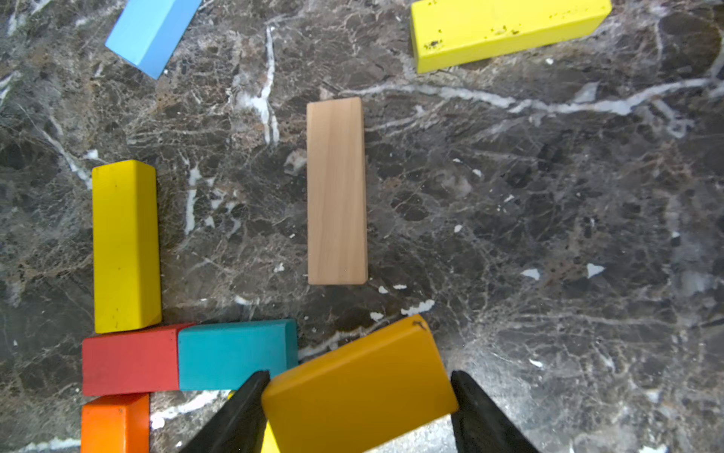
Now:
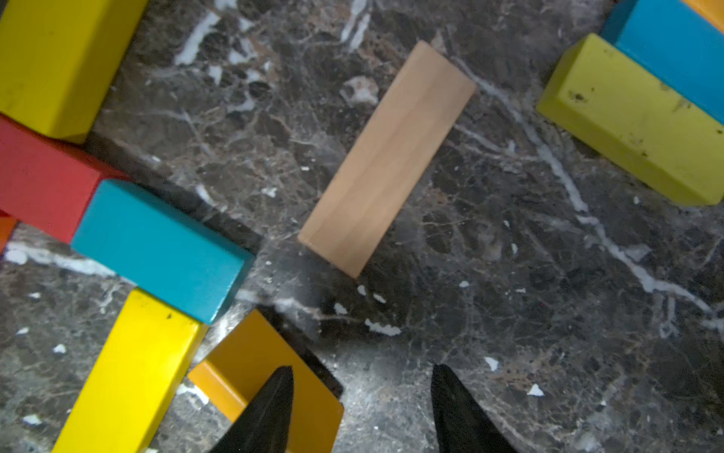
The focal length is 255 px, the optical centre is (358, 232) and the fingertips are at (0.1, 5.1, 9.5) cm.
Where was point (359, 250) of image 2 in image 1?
[353, 260]
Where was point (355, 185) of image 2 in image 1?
[323, 220]
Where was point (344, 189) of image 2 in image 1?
[319, 228]
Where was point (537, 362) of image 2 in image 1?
[573, 244]
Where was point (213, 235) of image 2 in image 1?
[258, 323]
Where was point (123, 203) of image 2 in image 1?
[196, 340]
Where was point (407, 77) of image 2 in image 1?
[313, 130]
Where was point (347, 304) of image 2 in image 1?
[379, 308]
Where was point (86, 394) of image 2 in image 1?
out of view
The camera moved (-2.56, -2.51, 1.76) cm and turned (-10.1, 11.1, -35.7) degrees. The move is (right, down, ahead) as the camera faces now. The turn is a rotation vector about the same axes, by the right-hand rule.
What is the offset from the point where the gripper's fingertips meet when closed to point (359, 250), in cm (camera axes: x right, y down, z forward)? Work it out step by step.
Match in image 1: (353, 260)
Lens distortion: small
With the camera's turn undone = (353, 260) rotated by (10.1, -11.1, 35.7) degrees = (304, 194)
Shift in y = 194 - 250 = -56 px
Pixels from centre = 194 - 232 = -38 px
Depth = (focal length * move down - pixels from centre * move ahead) / shift = (255 * (-2.51) - (-38) * 1.76) / (-56) = (-640.05 - (-66.88)) / (-56) = -573.17 / (-56) = 10.2 cm
Right of the camera = (x - centre x) * depth / focal length = (359 - 358) * 10.2 / 255 = 0.0 cm
Down from the camera = (y - centre y) * depth / focal length = (250 - 232) * 10.2 / 255 = 0.7 cm
Offset = (right, down, depth) - fingertips = (0.0, 0.7, 10.2) - (0.1, 5.1, 9.5) = (-0.1, -4.4, 0.7) cm
Would the fingertips close on that exact spot? no
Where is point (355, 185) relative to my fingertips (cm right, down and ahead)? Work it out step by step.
Match in image 1: (323, 220)
Lens distortion: small
With the camera's turn undone = (323, 220) rotated by (10.1, -11.1, 35.7) degrees = (301, 140)
Shift in x = 301 - 355 = -54 px
Pixels from centre = 301 - 358 = -57 px
Depth = (focal length * move right - pixels from centre * move ahead) / shift = (255 * (-2.56) - (-57) * 1.76) / (-54) = (-652.8 - (-100.32)) / (-54) = -552.48 / (-54) = 10.2 cm
Right of the camera: about -0.1 cm
Down from the camera: about -1.7 cm
Offset = (right, down, depth) - fingertips = (-0.1, -1.7, 10.2) - (0.1, 5.1, 9.5) = (-0.2, -6.8, 0.7) cm
Would the fingertips close on that exact spot? no
